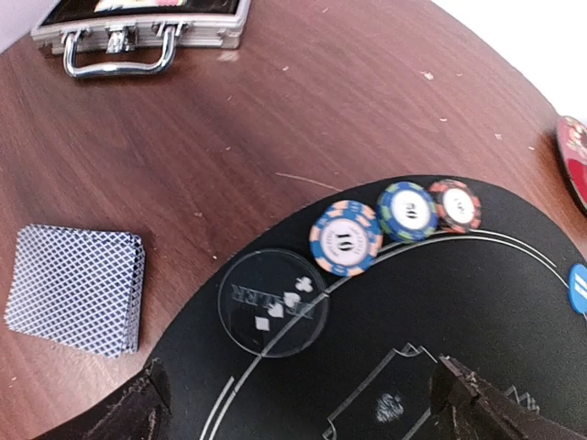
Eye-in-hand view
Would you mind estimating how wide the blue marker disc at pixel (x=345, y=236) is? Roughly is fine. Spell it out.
Four centimetres
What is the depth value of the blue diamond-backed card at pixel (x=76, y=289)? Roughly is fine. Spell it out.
Fourteen centimetres
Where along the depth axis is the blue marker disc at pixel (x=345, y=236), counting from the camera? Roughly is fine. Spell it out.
Eighteen centimetres
